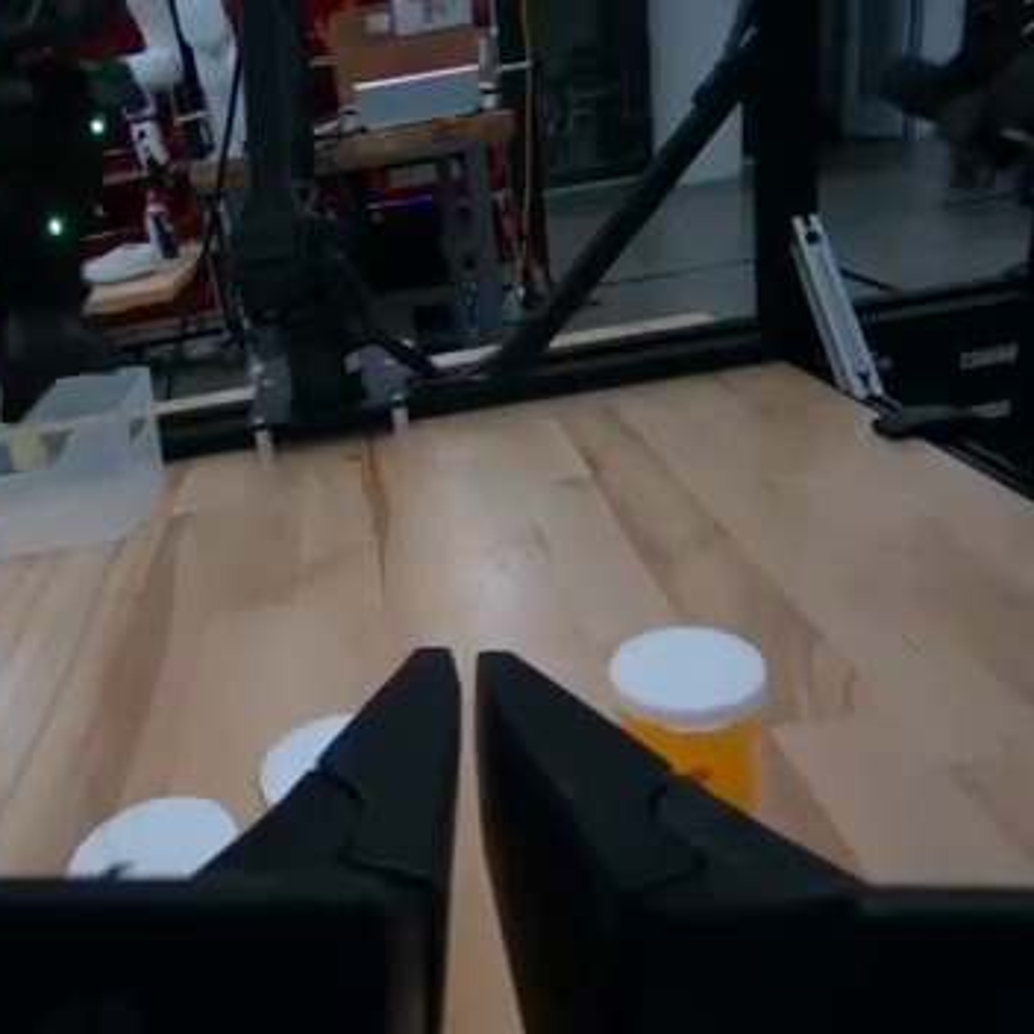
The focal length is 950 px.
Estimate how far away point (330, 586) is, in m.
0.518
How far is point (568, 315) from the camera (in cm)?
74.3
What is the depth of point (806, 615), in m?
0.422
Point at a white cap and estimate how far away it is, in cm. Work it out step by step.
Position in the image: (688, 674)
Endpoints: (609, 678), (765, 678)
Apparent size = 765 - 609 = 156 px
Actual size ≈ 4.5 cm
Depth = focal length · actual size / apparent size = 950 · 4.5 / 156 = 27.4 cm
